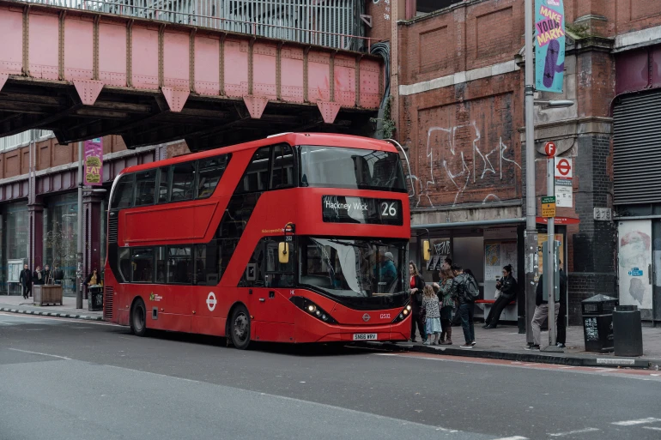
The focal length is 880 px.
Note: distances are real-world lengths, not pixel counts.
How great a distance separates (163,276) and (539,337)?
932 centimetres

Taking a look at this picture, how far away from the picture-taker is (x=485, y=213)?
969 inches

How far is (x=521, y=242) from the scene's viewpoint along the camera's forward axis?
2168cm

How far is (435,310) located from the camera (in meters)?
18.3

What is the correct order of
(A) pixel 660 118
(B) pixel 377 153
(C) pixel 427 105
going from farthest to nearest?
1. (C) pixel 427 105
2. (A) pixel 660 118
3. (B) pixel 377 153

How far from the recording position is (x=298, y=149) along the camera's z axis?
16827 millimetres

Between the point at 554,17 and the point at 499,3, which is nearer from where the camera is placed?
the point at 554,17

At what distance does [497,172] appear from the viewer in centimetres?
2443

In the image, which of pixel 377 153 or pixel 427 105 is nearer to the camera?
pixel 377 153

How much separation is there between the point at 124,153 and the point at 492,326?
21.7m

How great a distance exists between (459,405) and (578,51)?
555 inches

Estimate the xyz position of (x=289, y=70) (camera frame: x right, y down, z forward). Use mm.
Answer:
(-1217, -4457, 26402)

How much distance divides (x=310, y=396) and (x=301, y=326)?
5.65 meters

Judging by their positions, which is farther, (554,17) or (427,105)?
(427,105)

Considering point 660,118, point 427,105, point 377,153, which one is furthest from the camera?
point 427,105

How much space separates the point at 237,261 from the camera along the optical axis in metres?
18.6

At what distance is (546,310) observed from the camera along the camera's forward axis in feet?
55.7

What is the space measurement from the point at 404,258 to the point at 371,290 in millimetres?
1091

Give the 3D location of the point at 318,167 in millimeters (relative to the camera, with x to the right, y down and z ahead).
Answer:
(-221, -999, 16874)

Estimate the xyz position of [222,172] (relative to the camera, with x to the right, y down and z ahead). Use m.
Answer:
(-2.33, -1.02, 19.15)

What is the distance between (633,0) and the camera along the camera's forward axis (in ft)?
71.1

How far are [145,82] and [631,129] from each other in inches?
495

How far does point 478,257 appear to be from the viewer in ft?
82.0
